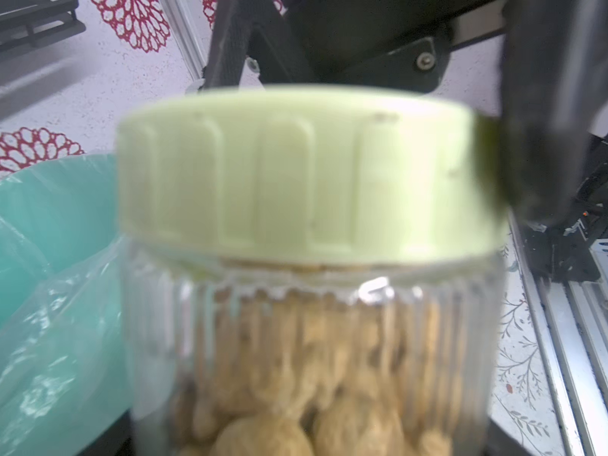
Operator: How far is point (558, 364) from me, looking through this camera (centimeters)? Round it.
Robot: 28 centimeters.
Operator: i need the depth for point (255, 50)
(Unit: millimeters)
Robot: The camera is 82 millimeters from point (255, 50).
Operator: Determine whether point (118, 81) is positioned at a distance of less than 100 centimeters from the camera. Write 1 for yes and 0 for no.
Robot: 1
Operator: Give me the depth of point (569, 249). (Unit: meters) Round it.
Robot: I'd say 0.34 meters.
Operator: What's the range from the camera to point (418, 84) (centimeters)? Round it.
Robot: 10 centimeters.
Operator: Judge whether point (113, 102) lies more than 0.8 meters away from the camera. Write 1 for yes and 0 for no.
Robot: 0
